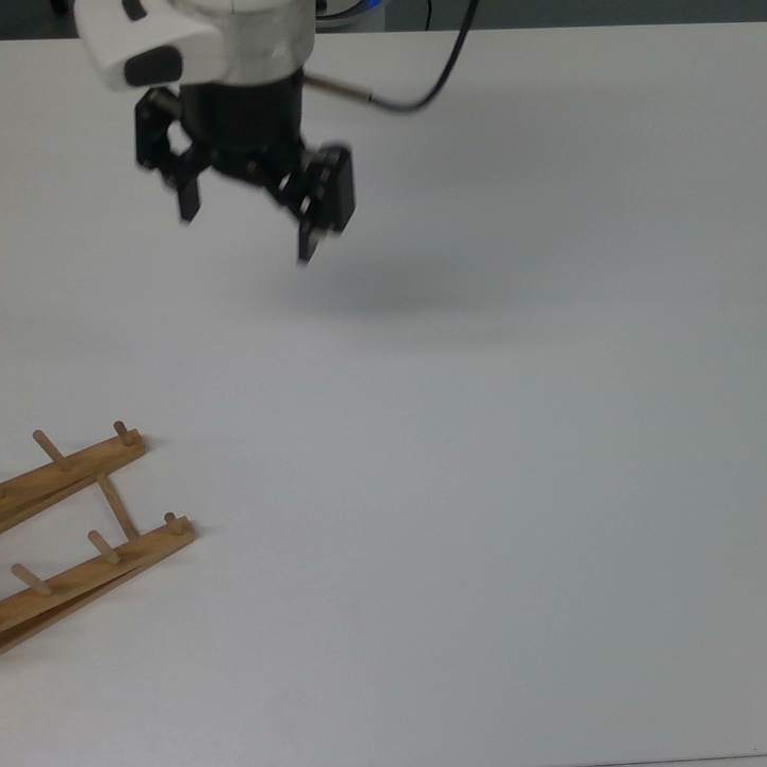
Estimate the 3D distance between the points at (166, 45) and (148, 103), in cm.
11.7
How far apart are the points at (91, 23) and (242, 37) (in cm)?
8.3
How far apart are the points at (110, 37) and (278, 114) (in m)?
0.108
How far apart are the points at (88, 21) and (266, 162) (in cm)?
14.2
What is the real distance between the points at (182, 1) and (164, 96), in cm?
13.0
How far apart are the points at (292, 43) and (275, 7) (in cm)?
3.0
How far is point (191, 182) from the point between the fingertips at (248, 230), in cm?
5.3
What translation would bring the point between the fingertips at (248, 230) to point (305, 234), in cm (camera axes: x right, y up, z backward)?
4.5, -0.8, 3.4
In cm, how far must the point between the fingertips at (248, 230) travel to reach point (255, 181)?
6.8
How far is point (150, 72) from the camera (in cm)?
51.5
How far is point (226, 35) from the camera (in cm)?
50.9
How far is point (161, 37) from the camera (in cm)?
50.2
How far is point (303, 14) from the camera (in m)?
0.525
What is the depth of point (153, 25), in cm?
50.5
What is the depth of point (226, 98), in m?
0.553
